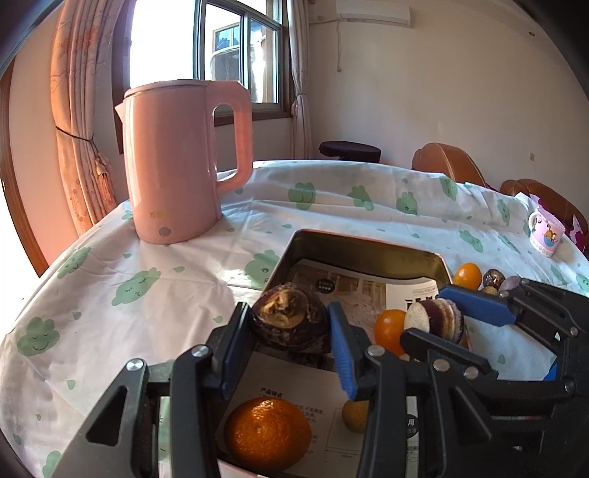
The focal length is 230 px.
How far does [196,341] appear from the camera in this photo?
15.8 centimetres

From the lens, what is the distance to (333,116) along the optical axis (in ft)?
6.855

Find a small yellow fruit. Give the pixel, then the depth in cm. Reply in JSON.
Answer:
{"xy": [355, 416], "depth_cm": 9.7}

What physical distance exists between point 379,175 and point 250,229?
0.247 metres

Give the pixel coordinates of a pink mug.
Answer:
(545, 237)

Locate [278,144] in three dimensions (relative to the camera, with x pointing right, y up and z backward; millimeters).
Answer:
(-88, 1002, -1941)

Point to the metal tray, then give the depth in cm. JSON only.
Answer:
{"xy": [368, 250], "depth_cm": 20.5}

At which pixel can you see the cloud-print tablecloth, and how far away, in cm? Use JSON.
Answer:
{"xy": [147, 279], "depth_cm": 21.4}

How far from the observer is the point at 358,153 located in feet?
5.833

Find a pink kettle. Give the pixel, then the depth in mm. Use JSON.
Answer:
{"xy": [177, 162], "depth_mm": 237}

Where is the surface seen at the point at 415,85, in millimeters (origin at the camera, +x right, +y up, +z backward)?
(1306, 1702, -1549)

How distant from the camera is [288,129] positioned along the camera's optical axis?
6.592 ft

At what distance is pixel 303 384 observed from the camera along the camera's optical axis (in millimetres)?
134

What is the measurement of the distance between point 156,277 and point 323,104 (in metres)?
2.513

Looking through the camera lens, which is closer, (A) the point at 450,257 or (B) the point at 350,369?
(B) the point at 350,369

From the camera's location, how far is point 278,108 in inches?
72.74

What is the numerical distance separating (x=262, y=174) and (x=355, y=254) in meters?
0.229

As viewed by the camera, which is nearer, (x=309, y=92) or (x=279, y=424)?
(x=279, y=424)

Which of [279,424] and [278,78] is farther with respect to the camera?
[278,78]

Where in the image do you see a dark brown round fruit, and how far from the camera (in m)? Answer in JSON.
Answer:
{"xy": [289, 322], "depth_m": 0.100}

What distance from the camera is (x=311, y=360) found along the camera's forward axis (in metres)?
0.149

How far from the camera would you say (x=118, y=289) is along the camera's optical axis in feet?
0.653

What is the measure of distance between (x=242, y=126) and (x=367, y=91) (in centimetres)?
233.1
